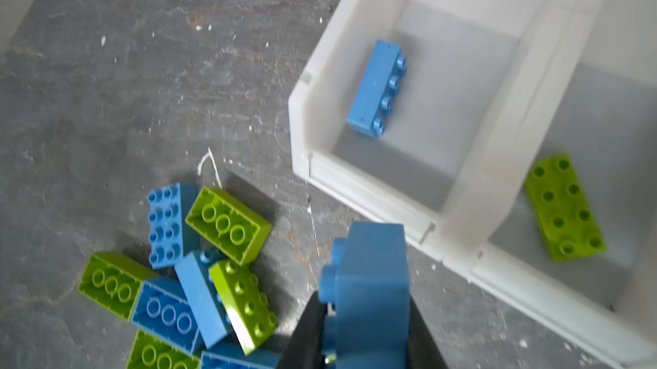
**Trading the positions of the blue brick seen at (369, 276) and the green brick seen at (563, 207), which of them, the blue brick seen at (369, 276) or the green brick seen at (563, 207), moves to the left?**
The green brick.

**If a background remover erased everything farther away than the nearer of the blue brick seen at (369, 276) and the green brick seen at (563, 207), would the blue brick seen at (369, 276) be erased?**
No.

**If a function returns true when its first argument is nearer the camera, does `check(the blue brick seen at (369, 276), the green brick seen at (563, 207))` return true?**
Yes.

